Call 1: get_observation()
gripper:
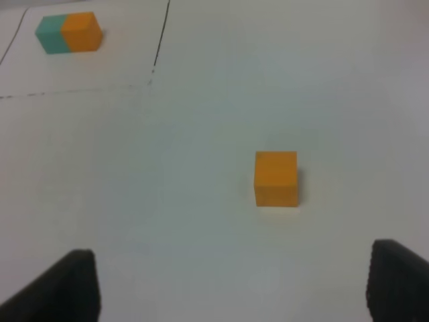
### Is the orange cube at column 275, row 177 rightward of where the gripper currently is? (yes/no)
Yes.

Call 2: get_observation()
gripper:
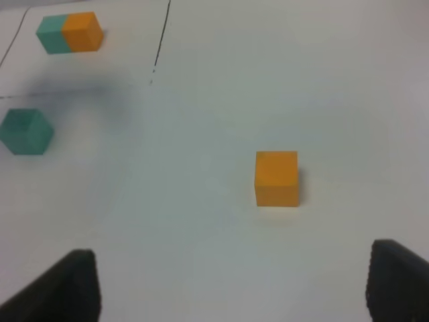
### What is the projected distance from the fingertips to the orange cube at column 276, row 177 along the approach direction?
9.5in.

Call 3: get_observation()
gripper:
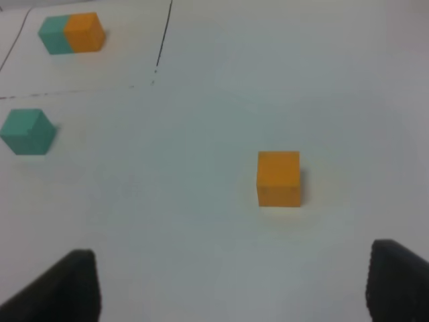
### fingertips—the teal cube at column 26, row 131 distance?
16.3in.

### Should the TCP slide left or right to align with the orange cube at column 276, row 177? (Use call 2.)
Right.

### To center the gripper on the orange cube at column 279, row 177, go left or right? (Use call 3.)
Right.

